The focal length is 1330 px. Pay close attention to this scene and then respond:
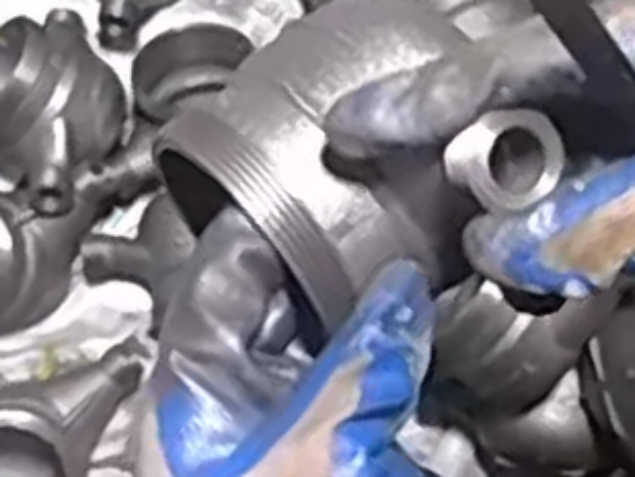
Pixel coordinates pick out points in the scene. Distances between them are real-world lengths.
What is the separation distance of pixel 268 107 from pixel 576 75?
0.081 metres

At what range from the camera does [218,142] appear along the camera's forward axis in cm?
33.0

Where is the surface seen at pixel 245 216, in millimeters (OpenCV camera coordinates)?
(-17, -5, 323)

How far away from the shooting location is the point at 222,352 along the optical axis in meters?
0.313

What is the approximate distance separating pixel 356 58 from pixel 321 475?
0.349 ft

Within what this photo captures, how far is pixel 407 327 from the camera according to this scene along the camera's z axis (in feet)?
1.039

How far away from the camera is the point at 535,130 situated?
0.304 m

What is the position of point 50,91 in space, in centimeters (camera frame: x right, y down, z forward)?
(-15.5, -8.6, 79.2)

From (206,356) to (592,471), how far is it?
0.506 meters

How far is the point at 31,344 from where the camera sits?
2.818ft

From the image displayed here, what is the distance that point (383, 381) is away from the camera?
0.305m

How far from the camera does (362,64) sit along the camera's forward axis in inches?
13.05

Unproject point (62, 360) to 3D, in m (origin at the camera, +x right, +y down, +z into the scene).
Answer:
(-0.160, 0.077, 0.861)

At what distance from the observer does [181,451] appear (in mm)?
309

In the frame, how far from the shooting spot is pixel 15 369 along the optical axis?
857 mm

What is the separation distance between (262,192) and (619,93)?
89 mm
